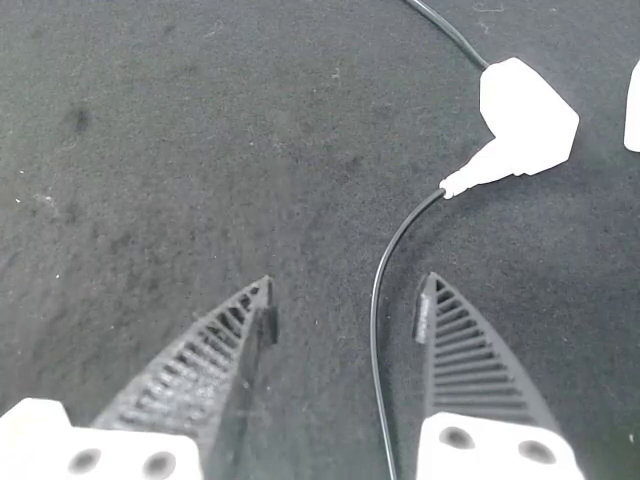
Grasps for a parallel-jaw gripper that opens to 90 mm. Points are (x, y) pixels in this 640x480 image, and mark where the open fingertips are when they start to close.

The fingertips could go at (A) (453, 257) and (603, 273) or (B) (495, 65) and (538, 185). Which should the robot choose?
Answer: B

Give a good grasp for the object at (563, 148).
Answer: [[461, 136], [593, 139]]

